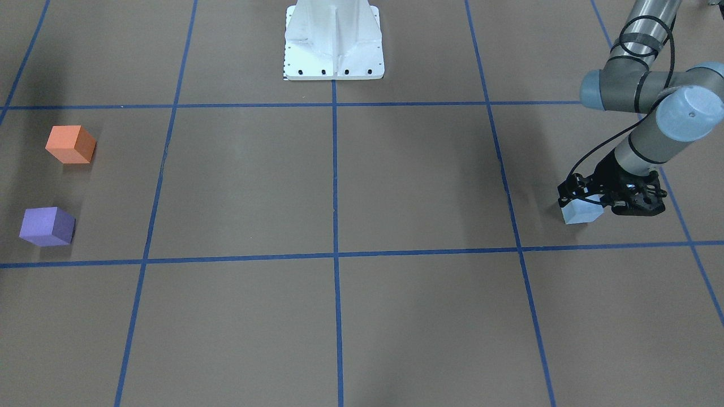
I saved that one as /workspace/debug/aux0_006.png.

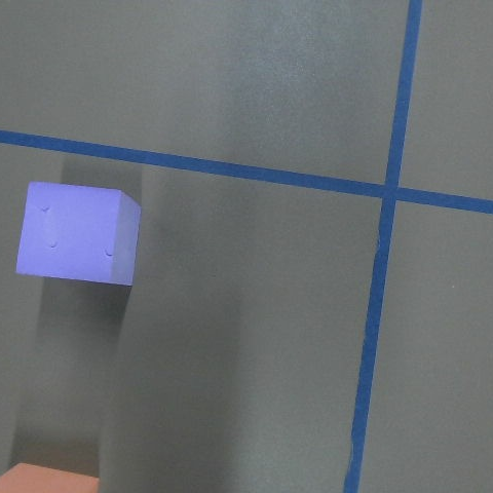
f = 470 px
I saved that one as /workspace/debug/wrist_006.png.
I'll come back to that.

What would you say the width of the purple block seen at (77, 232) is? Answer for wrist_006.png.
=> In reality, the purple block seen at (77, 232) is 8.1 cm wide.
